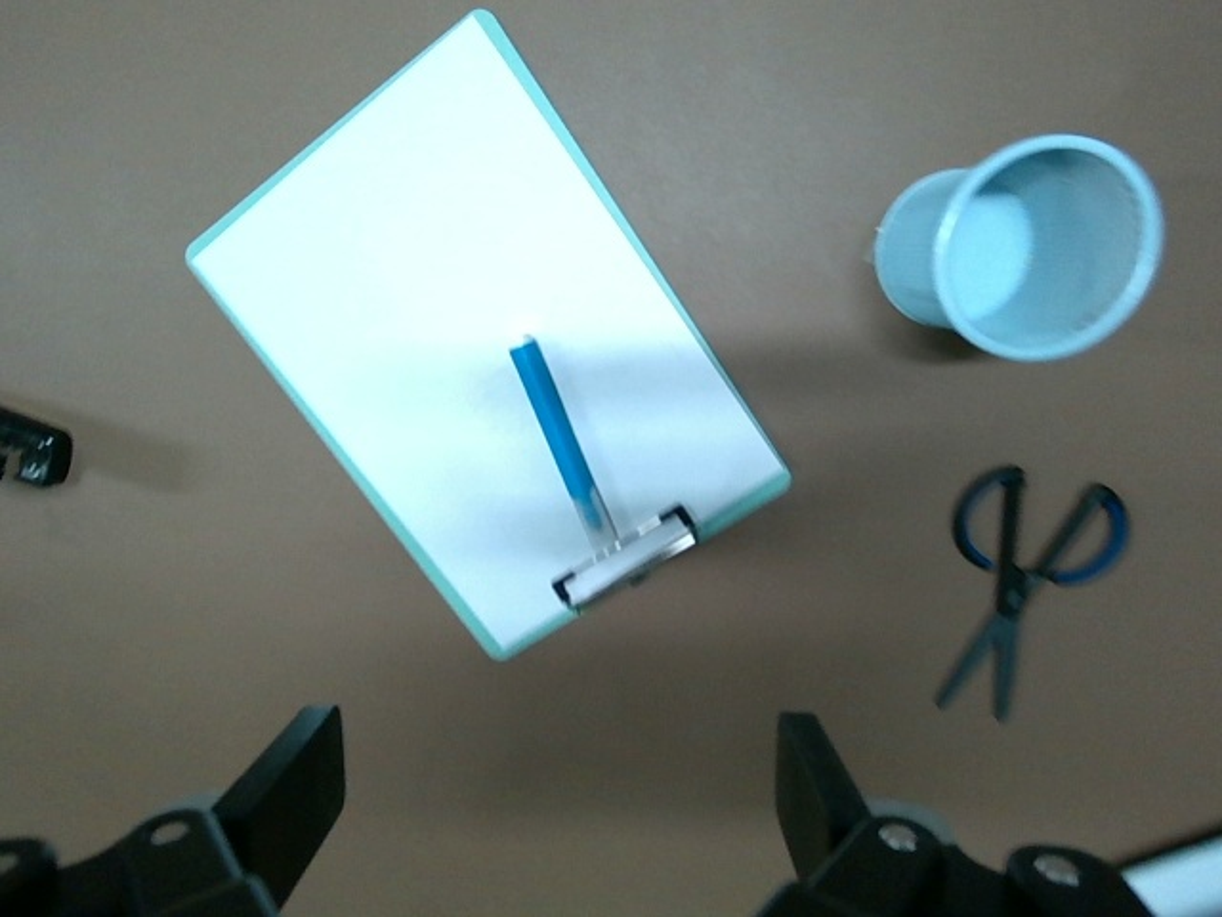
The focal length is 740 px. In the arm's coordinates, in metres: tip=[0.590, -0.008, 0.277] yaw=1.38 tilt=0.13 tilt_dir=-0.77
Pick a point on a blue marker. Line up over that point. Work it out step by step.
Blue marker: pixel (527, 358)
Going straight down, the gripper lands at: (626, 456)
Gap right in the image ~ -0.053 m
Gap up in the image ~ 0.060 m
Image right, in the arm's axes = (cos(yaw), sin(yaw)) = (cos(1.38), sin(1.38)) = (0.190, 0.982)
Image up, in the arm's axes = (-sin(yaw), cos(yaw)) = (-0.982, 0.190)
Move = gap right * image right + gap up * image up = -0.053 * (0.190, 0.982) + 0.060 * (-0.982, 0.190) = (-0.069, -0.041) m
Target = tip + move = (0.590, -0.008) + (-0.069, -0.041) = (0.521, -0.049) m
Length of the move = sqrt((-0.069)**2 + (-0.041)**2) = 0.080 m
Lined up to begin with (within 0.02 m)? 0.080 >= 0.02, so no
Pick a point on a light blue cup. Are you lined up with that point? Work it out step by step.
Light blue cup: pixel (1028, 253)
Going straight down, the gripper lands at: (626, 456)
Gap right in the image ~ 0.214 m
Gap up in the image ~ 0.114 m
Image right, in the arm's axes = (cos(yaw), sin(yaw)) = (cos(1.38), sin(1.38)) = (0.190, 0.982)
Image up, in the arm's axes = (-sin(yaw), cos(yaw)) = (-0.982, 0.190)
Move = gap right * image right + gap up * image up = 0.214 * (0.190, 0.982) + 0.114 * (-0.982, 0.190) = (-0.071, 0.232) m
Target = tip + move = (0.590, -0.008) + (-0.071, 0.232) = (0.519, 0.224) m
Length of the move = sqrt((-0.071)**2 + 0.232**2) = 0.243 m
Lined up (within 0.02 m)? 0.243 >= 0.02, so no
